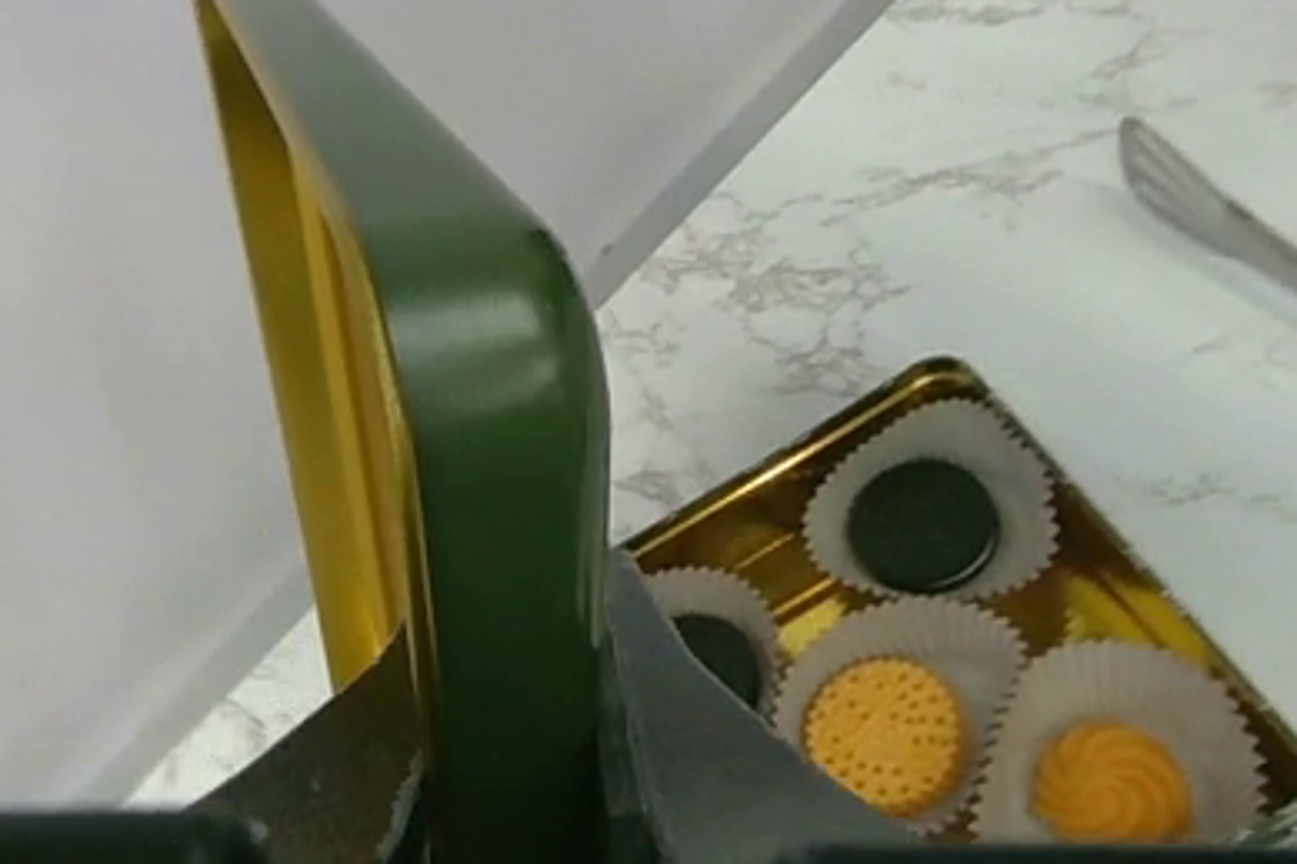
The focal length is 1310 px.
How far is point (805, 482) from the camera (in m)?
0.44
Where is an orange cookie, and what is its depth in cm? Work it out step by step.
Pixel: (1108, 785)
Edge pixels: (1035, 782), (1188, 782)
Apparent size = 1188 - 1035 = 153 px
Physical size ≈ 4.0 cm
Depth = focal length · physical size / apparent size = 1310 · 4.0 / 153 = 34.2 cm
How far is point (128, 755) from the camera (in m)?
0.53
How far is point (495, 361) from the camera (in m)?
0.08
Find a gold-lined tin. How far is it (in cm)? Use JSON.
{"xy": [745, 532], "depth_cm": 43.9}
